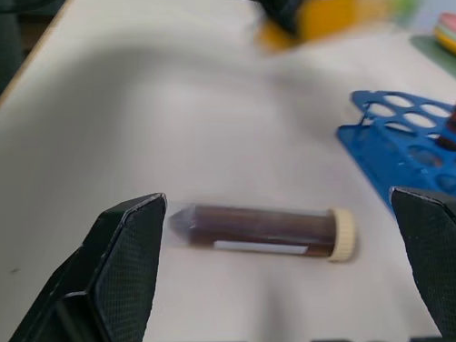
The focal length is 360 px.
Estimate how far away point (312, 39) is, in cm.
25.0
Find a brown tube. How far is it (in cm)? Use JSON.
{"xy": [262, 231], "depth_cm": 20.7}
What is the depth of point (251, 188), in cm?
25.7
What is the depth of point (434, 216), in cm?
8.0
